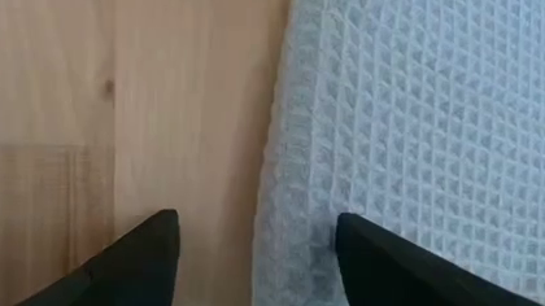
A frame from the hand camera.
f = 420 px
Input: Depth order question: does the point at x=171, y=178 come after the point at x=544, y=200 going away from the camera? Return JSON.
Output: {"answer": false}
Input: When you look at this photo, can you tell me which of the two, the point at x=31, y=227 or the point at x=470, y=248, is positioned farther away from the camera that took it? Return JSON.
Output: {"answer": "point at x=470, y=248"}
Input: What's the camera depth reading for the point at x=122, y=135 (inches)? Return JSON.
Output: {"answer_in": 4.2}
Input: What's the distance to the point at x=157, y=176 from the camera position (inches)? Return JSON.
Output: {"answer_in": 4.3}
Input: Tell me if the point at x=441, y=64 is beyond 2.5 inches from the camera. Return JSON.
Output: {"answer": true}
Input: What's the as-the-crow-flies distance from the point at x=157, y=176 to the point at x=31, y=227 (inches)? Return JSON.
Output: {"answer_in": 1.3}
